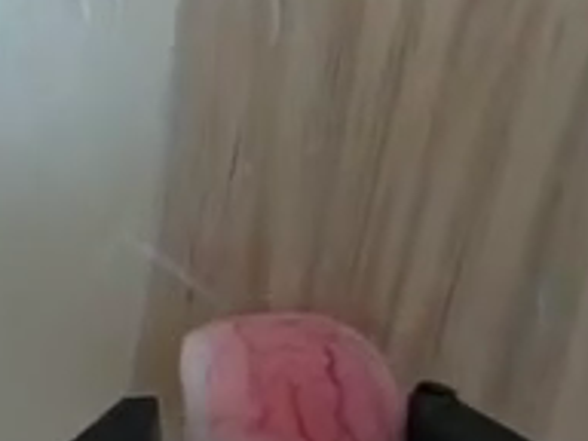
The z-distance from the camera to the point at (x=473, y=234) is 11.7 centimeters.
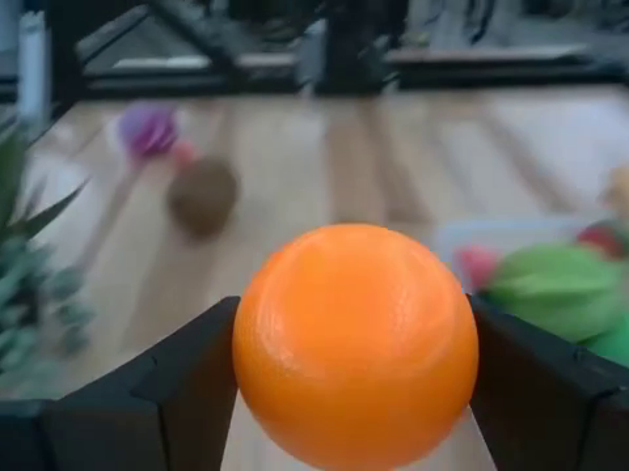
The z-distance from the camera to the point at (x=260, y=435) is 20.7 centimeters.
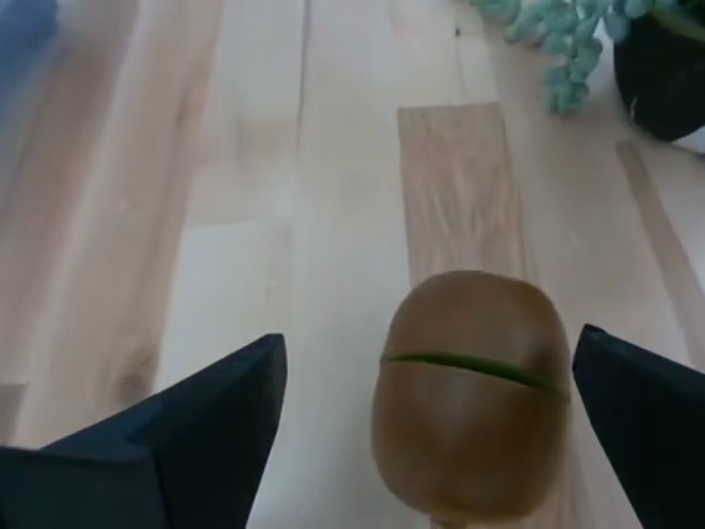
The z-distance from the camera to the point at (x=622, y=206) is 17.7 centimeters.
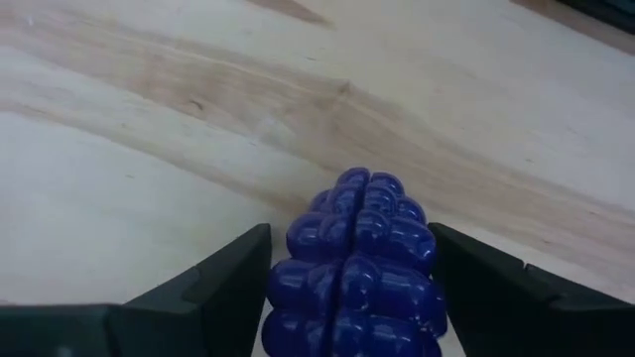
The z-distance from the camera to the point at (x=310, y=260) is 8.4 centimeters.
